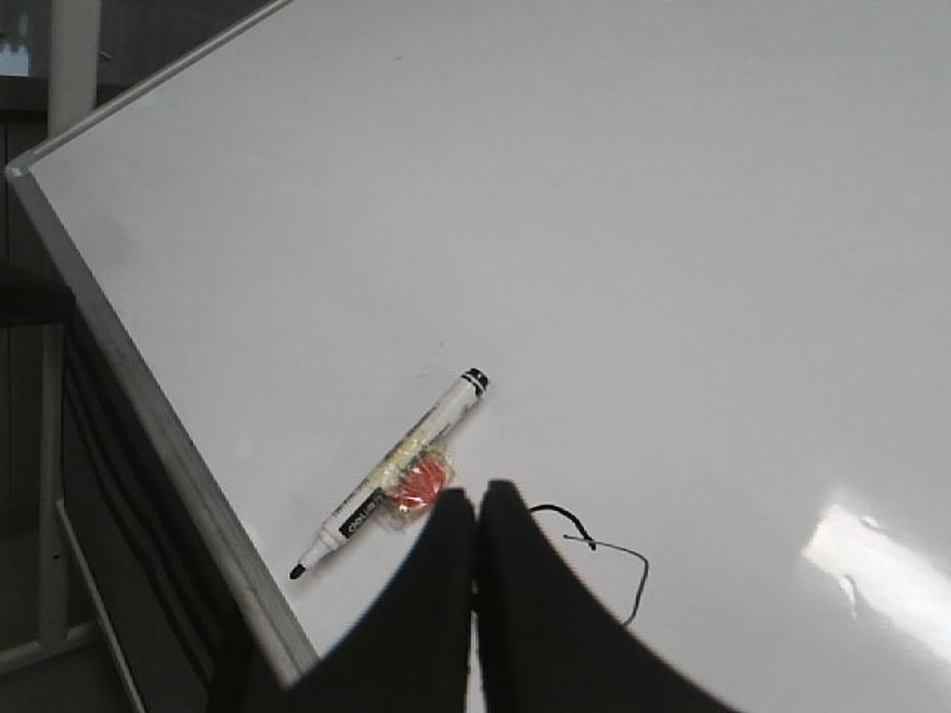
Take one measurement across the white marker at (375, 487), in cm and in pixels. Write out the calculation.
Real size ≈ 14.1 cm
Edge pixels: (291, 578), (482, 374)
Size in pixels = √((482 - 291)² + (578 - 374)²) = 279 px
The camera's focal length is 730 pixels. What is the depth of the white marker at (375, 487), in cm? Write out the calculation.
Distance = focal length × real size / size in pixels = 730 × 14.1 / 279 = 36.9 cm
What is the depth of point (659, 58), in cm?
53.7
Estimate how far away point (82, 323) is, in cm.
51.5
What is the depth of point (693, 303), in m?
0.409
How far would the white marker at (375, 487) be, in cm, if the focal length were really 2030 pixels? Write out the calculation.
Distance = focal length × real size / size in pixels = 2030 × 14.1 / 279 = 102.6 cm
